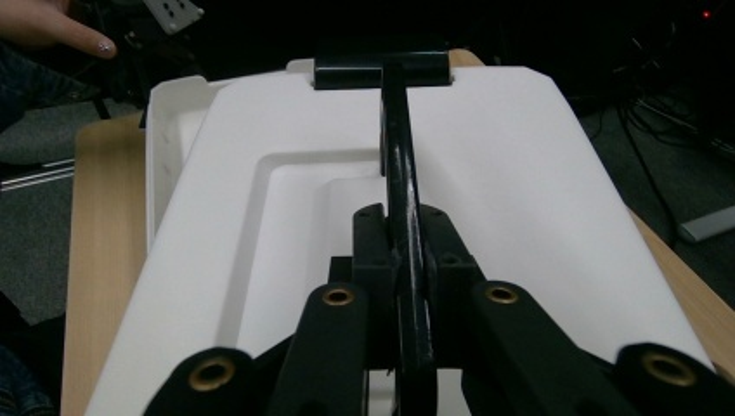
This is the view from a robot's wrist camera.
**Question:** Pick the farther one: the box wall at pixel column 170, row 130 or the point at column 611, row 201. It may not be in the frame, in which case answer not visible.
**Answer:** The box wall at pixel column 170, row 130

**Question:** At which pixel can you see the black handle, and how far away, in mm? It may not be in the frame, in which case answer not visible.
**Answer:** column 401, row 182, 94 millimeters

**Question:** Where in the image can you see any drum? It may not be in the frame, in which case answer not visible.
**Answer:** not visible

